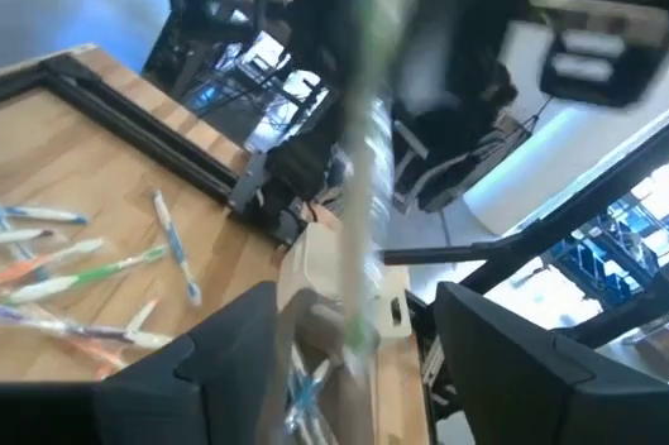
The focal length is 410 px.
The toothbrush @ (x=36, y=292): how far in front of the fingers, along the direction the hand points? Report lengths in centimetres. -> approx. 23.8 cm
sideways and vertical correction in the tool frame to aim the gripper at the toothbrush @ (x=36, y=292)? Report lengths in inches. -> 11.2 in to the left, 5.4 in down
